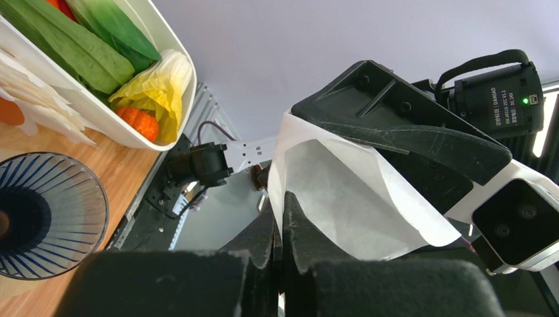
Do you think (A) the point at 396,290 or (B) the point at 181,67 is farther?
(B) the point at 181,67

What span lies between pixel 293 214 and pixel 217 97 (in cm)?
80.9

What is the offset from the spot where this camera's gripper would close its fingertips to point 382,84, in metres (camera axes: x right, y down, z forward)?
(0.061, -0.064, 0.023)

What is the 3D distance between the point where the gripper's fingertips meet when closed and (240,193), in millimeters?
759

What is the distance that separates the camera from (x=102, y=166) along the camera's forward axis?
47.6 centimetres

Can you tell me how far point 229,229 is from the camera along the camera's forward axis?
0.796 metres

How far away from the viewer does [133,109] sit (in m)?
0.473

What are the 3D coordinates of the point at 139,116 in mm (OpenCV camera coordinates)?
(-242, -74, 472)

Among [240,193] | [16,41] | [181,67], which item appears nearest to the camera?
[16,41]

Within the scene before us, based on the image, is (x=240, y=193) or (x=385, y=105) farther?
(x=240, y=193)

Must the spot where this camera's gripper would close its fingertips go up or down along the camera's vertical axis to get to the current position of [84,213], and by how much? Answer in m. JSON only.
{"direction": "down", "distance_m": 0.030}

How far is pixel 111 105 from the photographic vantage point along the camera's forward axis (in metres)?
0.480

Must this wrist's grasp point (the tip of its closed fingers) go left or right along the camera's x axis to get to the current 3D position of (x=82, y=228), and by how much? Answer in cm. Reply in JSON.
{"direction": "left", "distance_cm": 18.1}

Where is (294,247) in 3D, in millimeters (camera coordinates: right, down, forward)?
(3, 23, 77)

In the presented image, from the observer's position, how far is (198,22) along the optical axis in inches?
27.80

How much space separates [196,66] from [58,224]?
63.0 cm

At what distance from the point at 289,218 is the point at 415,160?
117mm

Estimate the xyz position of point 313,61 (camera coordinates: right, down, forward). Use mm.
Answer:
(76, -264, 752)

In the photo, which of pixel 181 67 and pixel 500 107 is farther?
pixel 181 67

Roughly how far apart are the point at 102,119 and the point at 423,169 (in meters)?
0.443

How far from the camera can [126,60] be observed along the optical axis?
0.459 m

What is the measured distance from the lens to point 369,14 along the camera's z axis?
0.660m

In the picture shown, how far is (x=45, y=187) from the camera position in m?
0.249

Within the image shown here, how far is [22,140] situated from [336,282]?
0.496 meters

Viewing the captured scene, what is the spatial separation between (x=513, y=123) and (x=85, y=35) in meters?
0.515

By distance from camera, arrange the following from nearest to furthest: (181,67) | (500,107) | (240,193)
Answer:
(500,107) → (181,67) → (240,193)

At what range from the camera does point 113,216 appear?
1.562 feet
